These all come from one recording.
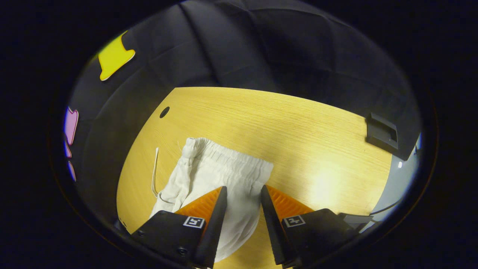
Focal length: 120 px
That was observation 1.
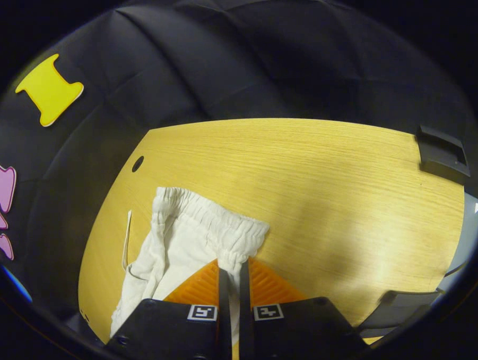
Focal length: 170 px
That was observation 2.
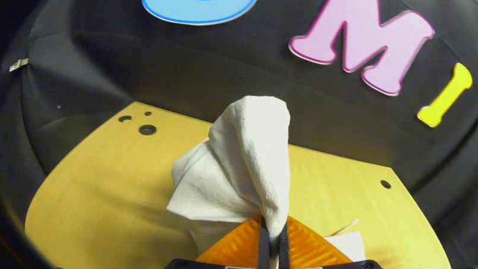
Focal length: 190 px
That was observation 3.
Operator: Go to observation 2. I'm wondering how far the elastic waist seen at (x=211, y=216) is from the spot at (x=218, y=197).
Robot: ~38 mm.
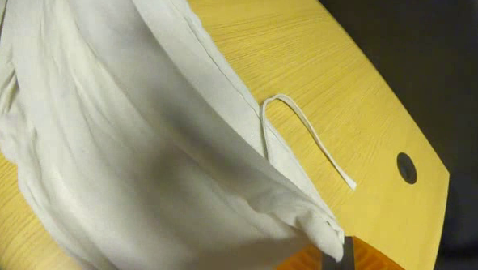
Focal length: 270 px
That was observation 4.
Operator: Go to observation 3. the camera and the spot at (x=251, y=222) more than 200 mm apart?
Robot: No.
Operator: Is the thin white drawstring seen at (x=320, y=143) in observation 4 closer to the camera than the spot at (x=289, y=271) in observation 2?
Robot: No.
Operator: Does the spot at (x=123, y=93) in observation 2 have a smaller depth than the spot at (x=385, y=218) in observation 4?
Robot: No.
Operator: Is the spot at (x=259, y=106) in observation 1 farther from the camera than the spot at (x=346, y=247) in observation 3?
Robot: No.
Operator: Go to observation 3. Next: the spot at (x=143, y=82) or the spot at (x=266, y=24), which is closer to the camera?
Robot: The spot at (x=266, y=24).
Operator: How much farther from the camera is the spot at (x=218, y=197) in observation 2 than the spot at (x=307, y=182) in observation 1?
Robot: 79 mm.
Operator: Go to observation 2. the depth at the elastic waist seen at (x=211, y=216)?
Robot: ~173 mm.
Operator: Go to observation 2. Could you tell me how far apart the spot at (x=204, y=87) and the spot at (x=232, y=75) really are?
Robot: ~106 mm.
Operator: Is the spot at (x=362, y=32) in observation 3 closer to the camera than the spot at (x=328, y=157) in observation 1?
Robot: No.
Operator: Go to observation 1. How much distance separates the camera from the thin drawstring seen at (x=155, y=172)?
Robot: ~249 mm.
